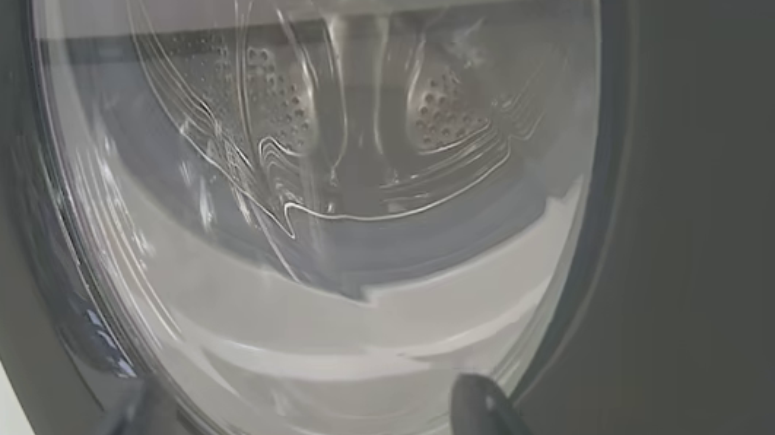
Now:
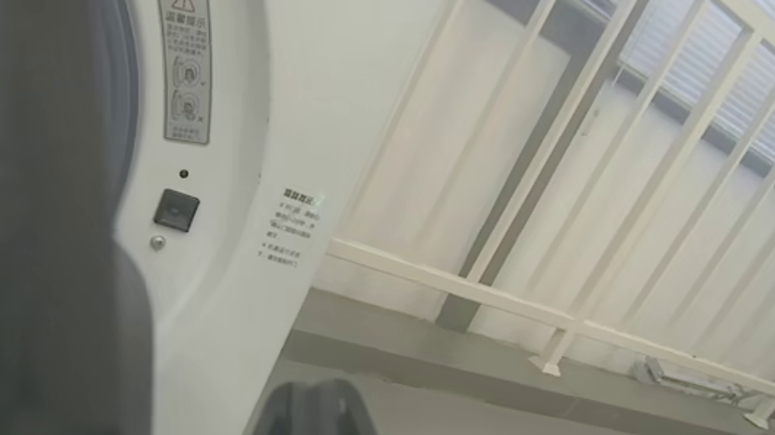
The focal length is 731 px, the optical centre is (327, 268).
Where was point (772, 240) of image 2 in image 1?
out of view
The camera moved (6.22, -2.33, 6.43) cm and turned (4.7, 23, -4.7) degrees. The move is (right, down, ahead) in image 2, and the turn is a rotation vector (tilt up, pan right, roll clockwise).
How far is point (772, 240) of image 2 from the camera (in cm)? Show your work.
In image 1: out of view, so can't triangulate
Depth ≈ 185.9 cm
